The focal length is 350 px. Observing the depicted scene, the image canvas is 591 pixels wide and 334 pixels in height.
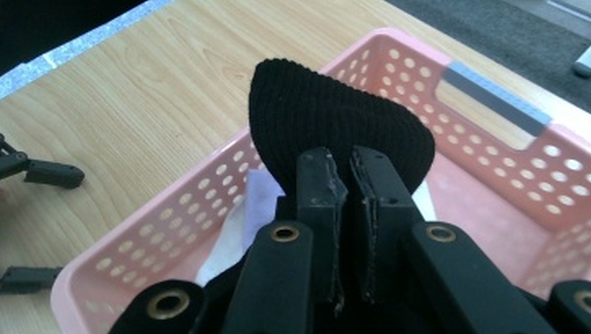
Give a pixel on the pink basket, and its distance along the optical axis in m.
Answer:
[565, 197], 0.246 m

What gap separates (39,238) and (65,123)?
0.394ft

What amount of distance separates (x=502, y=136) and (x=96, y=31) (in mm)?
1395

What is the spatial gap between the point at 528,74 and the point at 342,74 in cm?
116.6

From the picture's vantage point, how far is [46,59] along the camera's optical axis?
1243mm

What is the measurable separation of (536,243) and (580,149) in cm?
8.8

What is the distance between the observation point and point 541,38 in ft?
3.980

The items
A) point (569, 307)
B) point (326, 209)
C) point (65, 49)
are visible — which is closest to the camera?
point (569, 307)

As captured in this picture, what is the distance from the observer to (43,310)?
276 millimetres

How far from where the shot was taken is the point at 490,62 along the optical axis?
1.195 ft

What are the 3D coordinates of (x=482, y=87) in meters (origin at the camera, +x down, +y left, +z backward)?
(-0.057, -0.134, -0.245)

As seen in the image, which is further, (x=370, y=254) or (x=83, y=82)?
(x=83, y=82)

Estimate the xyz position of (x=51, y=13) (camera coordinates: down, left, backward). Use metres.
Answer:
(-0.469, 0.746, -1.087)

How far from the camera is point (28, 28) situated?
42.40 inches

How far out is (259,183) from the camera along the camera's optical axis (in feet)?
0.871

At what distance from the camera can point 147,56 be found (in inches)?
15.73

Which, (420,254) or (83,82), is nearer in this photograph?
(420,254)

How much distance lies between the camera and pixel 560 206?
0.828 feet
